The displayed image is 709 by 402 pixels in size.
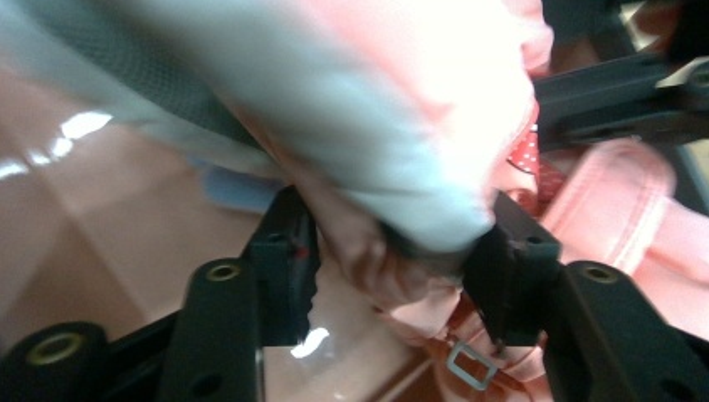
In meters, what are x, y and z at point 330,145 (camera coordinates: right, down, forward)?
(-0.005, -0.011, 0.072)

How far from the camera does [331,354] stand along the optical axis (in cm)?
17.8

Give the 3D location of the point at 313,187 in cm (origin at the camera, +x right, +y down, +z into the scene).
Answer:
(-1.0, -0.3, 8.5)

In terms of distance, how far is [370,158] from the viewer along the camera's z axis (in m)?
0.073

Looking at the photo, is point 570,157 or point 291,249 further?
point 570,157

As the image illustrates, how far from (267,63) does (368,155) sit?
0.025 meters

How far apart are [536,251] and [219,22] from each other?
71 millimetres

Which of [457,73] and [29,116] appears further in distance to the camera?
[29,116]

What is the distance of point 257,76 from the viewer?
0.209 feet

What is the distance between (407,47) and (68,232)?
152mm

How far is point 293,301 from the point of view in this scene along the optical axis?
0.077 m

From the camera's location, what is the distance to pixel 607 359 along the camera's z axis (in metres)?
0.052

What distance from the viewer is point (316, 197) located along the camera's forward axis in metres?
0.086

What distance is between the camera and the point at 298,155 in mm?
78

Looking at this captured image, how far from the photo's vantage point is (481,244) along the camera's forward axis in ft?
0.280

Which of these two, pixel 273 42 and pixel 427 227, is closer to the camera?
pixel 273 42

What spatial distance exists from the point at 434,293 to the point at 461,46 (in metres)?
0.065

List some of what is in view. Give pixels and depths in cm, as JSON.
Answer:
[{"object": "glove", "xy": [402, 125], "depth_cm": 7.0}]
